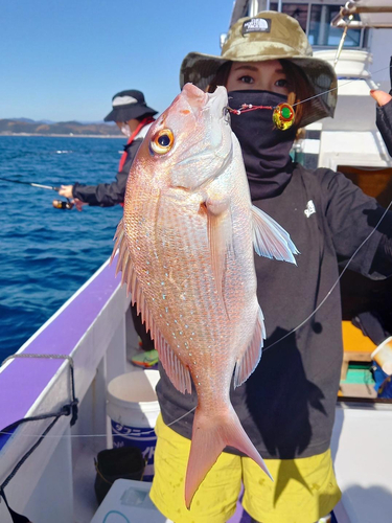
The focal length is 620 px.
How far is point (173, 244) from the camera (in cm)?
106.3
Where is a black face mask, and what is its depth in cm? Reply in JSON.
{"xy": [262, 142], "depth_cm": 131.5}
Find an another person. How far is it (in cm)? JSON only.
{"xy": [115, 191], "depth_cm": 324.7}
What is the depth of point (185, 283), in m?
1.08
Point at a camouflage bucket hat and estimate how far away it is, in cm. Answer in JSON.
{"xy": [263, 48], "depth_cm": 130.5}
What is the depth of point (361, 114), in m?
2.69
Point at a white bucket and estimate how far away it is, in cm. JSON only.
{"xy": [135, 413], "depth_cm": 193.7}
